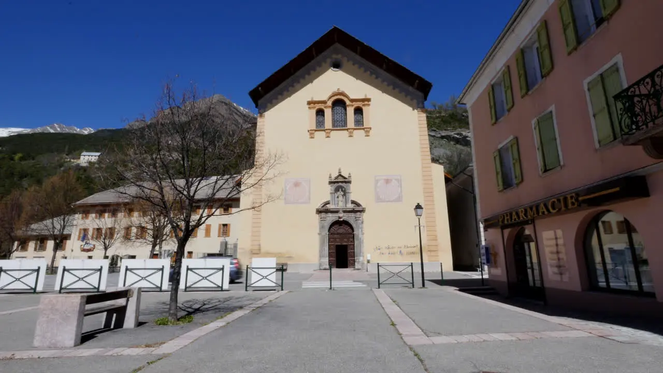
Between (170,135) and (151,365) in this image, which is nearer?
(151,365)

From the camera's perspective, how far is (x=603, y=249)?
783 centimetres

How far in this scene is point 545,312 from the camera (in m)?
8.12

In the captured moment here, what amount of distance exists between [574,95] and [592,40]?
49.1 inches

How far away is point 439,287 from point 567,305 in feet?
18.6

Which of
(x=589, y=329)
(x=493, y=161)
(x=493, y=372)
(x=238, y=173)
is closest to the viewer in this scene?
(x=493, y=372)

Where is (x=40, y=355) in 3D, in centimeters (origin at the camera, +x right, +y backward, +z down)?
(-431, -501, 251)

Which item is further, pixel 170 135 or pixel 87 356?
pixel 170 135

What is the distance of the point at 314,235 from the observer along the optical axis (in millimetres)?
23500

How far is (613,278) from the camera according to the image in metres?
7.59

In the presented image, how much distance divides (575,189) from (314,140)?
61.4 ft

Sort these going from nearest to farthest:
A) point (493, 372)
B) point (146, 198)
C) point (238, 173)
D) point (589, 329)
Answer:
point (493, 372), point (589, 329), point (146, 198), point (238, 173)

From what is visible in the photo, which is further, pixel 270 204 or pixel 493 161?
pixel 270 204

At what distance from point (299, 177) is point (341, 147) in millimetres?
3790

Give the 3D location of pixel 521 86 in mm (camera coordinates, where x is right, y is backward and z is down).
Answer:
(6013, -10703, -3175)

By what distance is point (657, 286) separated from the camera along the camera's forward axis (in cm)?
628

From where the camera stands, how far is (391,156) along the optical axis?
2459 cm

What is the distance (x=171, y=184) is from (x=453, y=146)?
4732 cm

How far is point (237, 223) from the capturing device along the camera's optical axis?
111 ft

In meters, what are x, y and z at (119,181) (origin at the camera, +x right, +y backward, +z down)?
(-5.77, -9.21, -0.13)

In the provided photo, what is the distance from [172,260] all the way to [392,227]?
63.1 ft

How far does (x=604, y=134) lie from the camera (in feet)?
24.2

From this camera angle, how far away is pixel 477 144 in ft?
47.0
